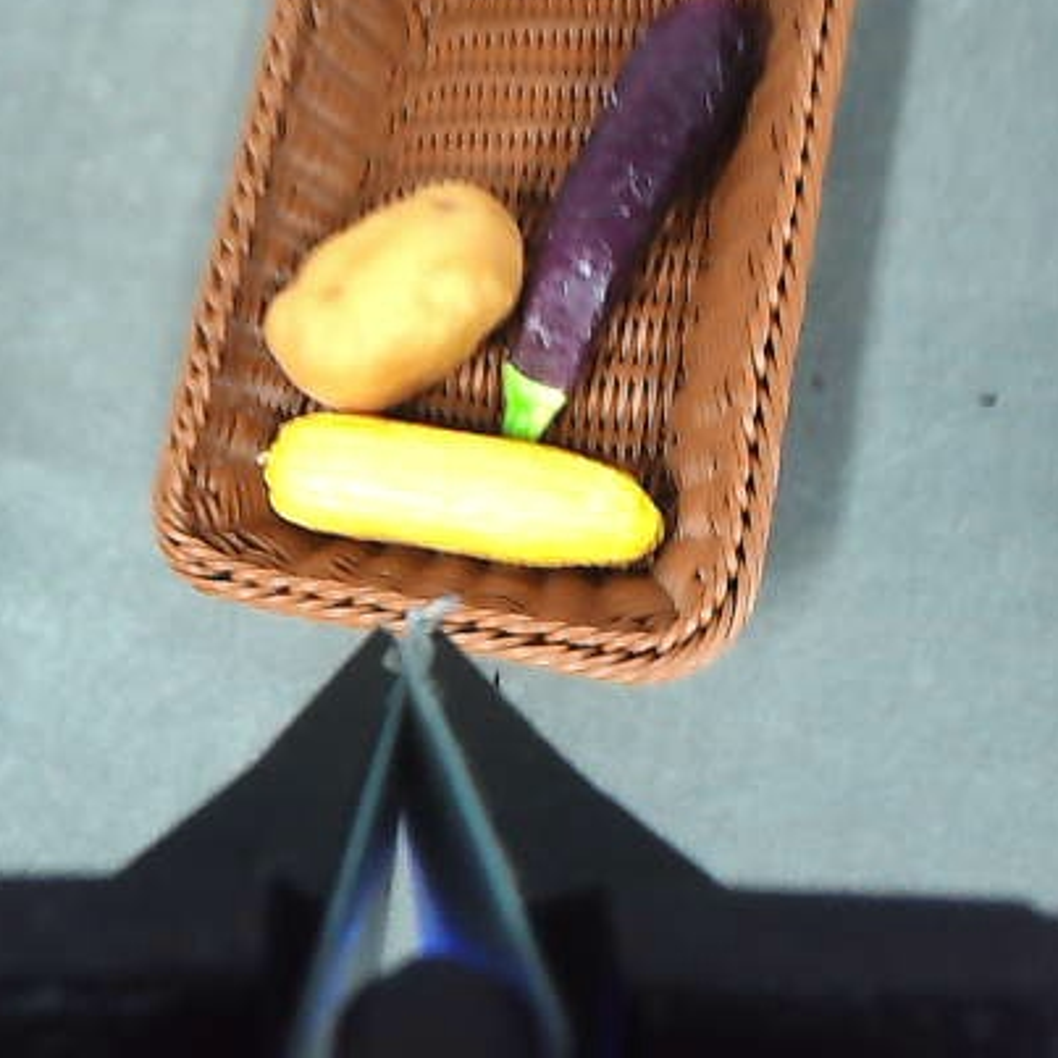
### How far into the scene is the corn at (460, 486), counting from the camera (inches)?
Its depth is about 15.0 in.

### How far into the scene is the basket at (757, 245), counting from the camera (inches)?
Its depth is about 14.7 in.

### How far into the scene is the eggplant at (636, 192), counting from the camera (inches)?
Its depth is about 15.6 in.

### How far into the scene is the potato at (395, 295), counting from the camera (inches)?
Its depth is about 15.0 in.

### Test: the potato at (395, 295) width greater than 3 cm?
yes

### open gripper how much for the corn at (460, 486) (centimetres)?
I'd estimate 4.0 cm.

